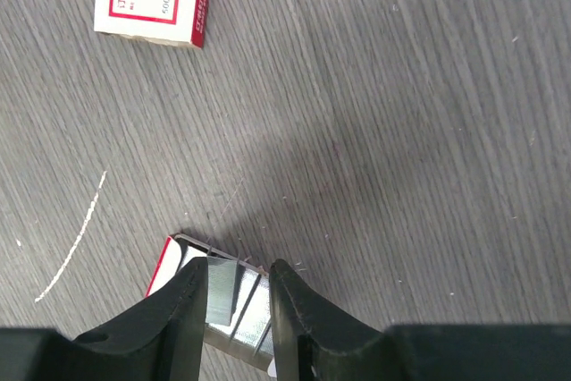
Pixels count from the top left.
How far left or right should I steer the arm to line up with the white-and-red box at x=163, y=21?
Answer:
0.026 metres to the left
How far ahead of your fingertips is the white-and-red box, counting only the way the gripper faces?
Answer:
0.063 metres
